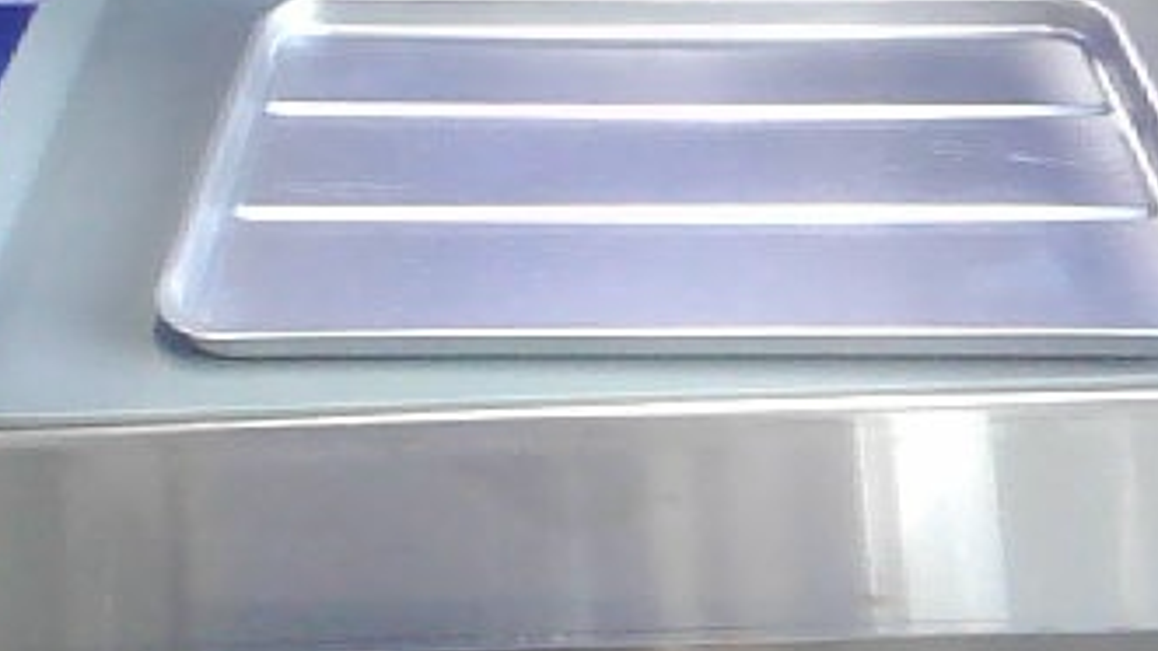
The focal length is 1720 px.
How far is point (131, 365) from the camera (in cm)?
37.9
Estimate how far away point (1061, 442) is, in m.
0.337
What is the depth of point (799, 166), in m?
0.432
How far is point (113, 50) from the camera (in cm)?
49.8
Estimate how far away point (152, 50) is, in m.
0.499
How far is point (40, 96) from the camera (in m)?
0.457
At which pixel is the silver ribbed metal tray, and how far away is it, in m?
(376, 173), 0.433 m
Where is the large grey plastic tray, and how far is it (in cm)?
(267, 127), 45.1 cm
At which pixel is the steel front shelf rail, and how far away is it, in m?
(991, 561), 0.353 m
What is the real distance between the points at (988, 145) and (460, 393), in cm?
15.7
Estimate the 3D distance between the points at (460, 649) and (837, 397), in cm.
9.6
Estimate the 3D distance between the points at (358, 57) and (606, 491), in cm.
18.2
